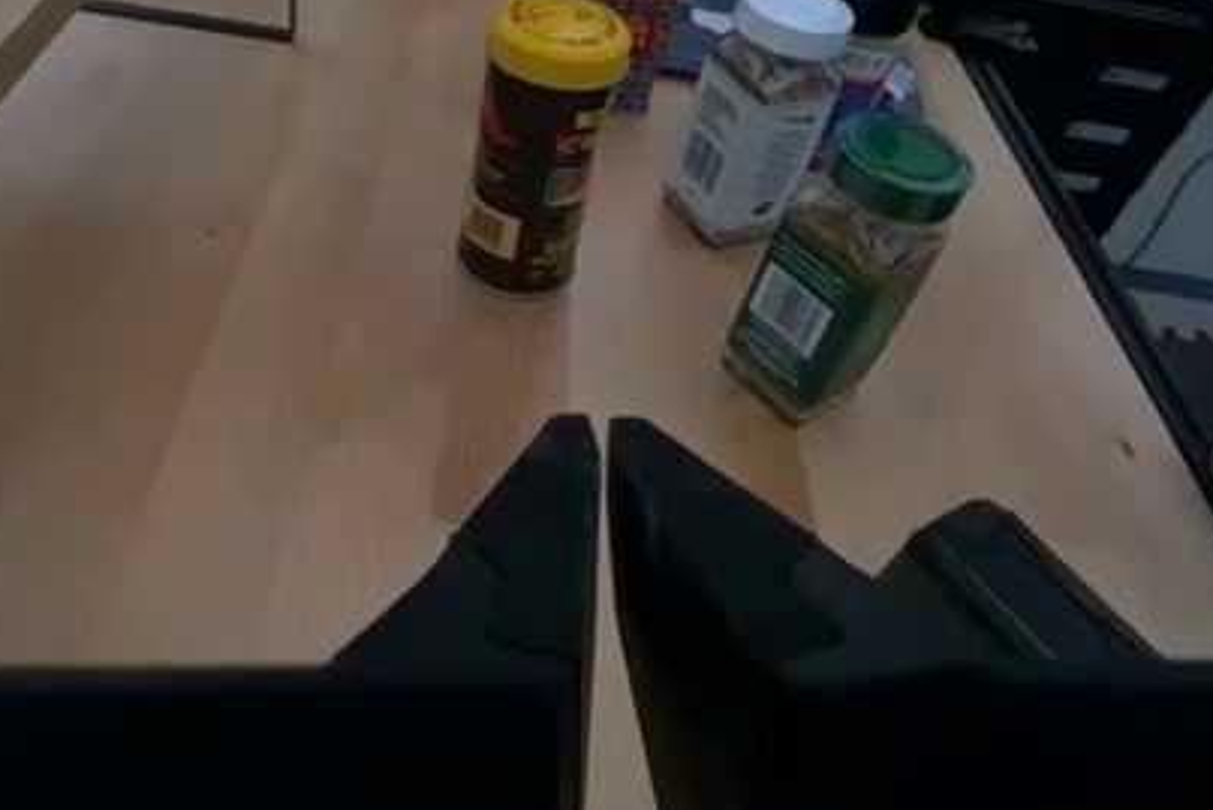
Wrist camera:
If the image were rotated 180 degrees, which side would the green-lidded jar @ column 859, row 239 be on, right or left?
Left.
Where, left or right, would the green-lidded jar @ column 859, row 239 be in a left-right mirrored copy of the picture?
Left.
